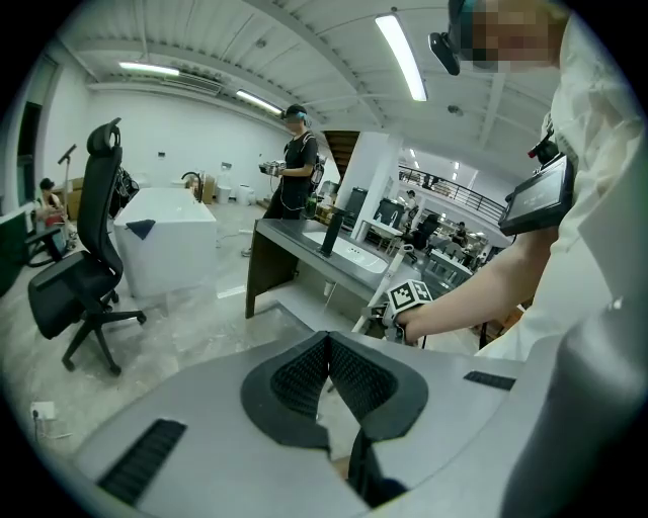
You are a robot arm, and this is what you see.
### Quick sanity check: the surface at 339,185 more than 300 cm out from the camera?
yes

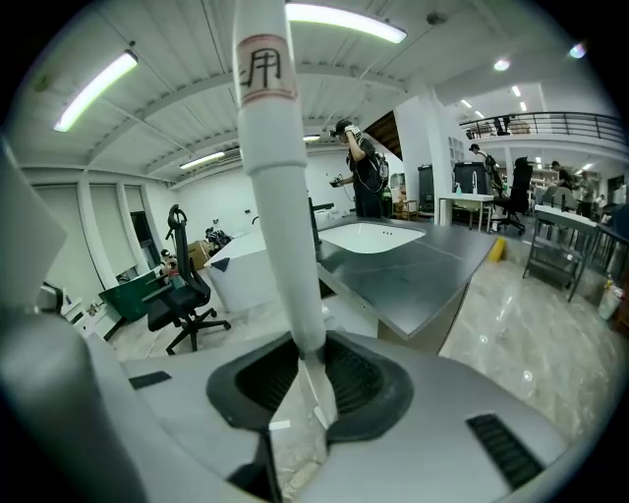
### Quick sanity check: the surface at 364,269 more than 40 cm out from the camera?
no

